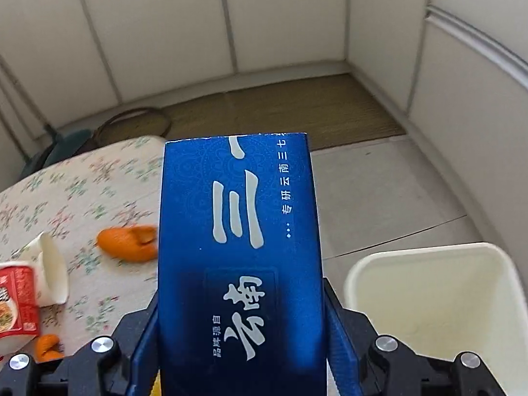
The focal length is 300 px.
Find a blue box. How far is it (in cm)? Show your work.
Pixel: (241, 291)
Edge pixels: (158, 283), (321, 274)
Size in the image = sqrt((321 - 158)^2 + (283 - 274)^2) = 163 px
True size ≈ 5.4 cm
Distance = focal length * true size / size in the image = 300 * 5.4 / 163 = 9.9 cm
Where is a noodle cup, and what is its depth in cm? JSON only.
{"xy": [4, 306], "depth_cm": 23.5}
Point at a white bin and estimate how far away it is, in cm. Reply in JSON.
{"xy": [445, 300], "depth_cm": 32.6}
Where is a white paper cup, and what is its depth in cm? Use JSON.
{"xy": [41, 252], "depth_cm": 28.7}
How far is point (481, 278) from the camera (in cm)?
28.9
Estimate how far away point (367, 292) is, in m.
0.300
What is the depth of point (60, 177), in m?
0.418
